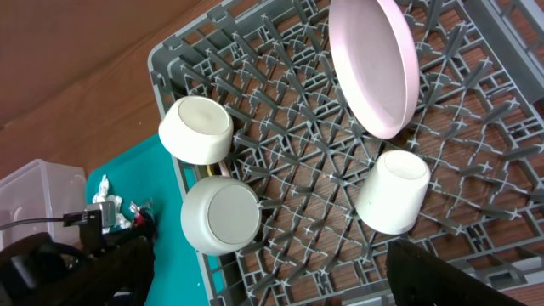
**Looking at this photo, what's the depth of point (223, 261)? Roughly is fine.**
Looking through the camera, point (223, 261) is about 42 cm away.

**Tell me: point (130, 254) or point (218, 268), which is nearer the camera?**
In the comparison between point (130, 254) and point (218, 268), the closer to the camera is point (130, 254).

**how far is point (130, 254) from point (295, 189) in real life
Roughly is fine.**
Point (295, 189) and point (130, 254) are 30 cm apart.

**From where this photo was taken, how far away is point (390, 14)? Roughly is fine.**
The scene depth at point (390, 14) is 24 cm.

